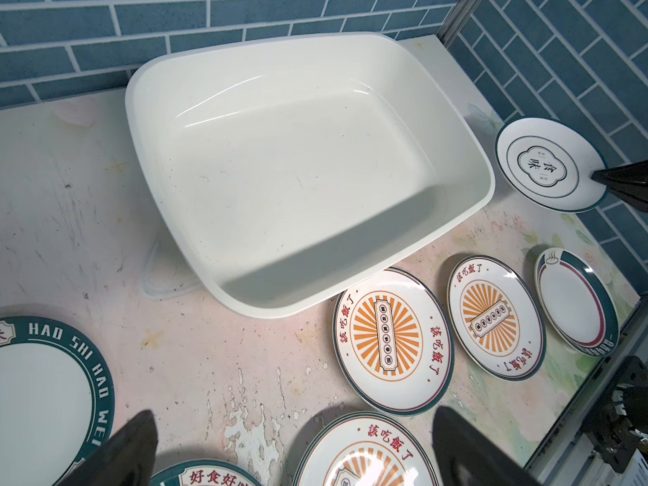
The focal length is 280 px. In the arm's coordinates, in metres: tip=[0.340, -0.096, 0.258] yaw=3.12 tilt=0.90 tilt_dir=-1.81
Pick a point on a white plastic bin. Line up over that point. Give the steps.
White plastic bin: at (293, 170)
Where the gripper would land: (231, 398)
Gap right in the picture ≈ 0.068 m
Gap up in the picture ≈ 0.296 m
Picture right, in the arm's axes = (cos(yaw), sin(yaw)) = (cos(3.12), sin(3.12)) = (-1.000, 0.022)
Picture up, in the arm's axes = (-sin(yaw), cos(yaw)) = (-0.022, -1.000)
Move = gap right × picture right + gap up × picture up = 0.068 × (-1.000, 0.022) + 0.296 × (-0.022, -1.000) = (-0.075, -0.295) m
Goal = tip + move = (0.340, -0.096) + (-0.075, -0.295) = (0.265, -0.391) m
Length of the move = √((-0.075)² + (-0.295)²) = 0.304 m
Lined up before moving (within 0.02 m)? 0.304 ≥ 0.02, so no
